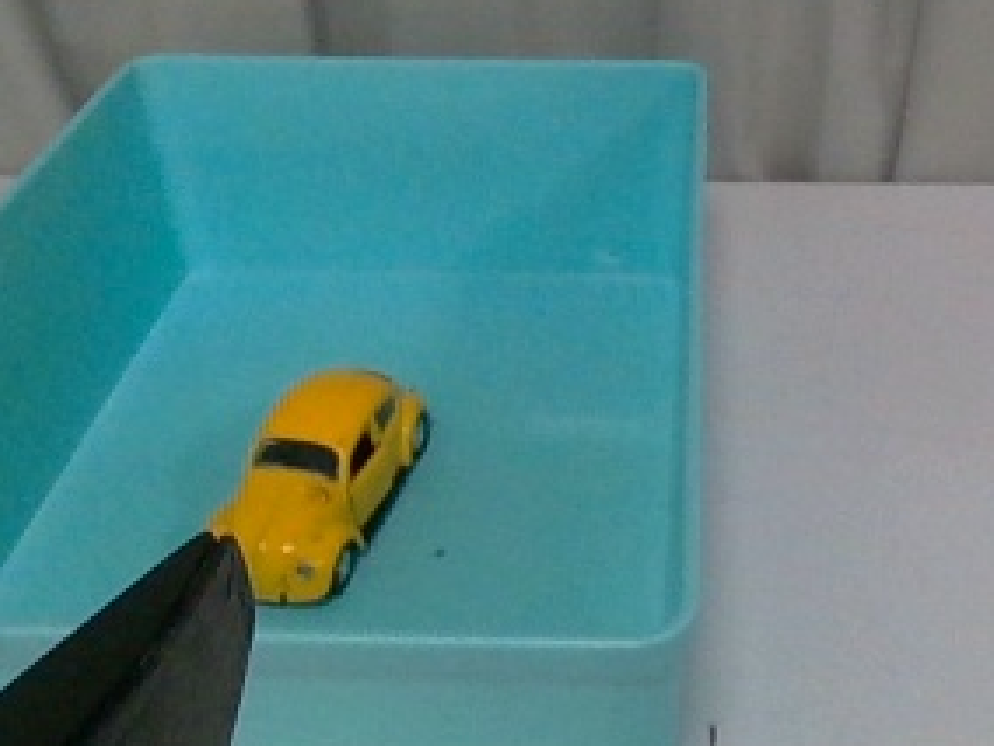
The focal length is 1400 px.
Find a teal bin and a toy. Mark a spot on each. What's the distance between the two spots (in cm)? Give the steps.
Teal bin: pixel (250, 222), depth ≈ 60.2 cm
Toy: pixel (341, 439), depth ≈ 43.1 cm
Offset across the image ≈ 10.6 cm
Depth offset = 60.2 − 43.1 = 17.1 cm
Straight-line distance = √(offset across the image² + depth offset²) = √(10.6² + 17.1²) = 20.1 cm
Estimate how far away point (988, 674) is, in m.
0.429
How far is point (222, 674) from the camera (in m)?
0.096
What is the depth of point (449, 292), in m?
0.611
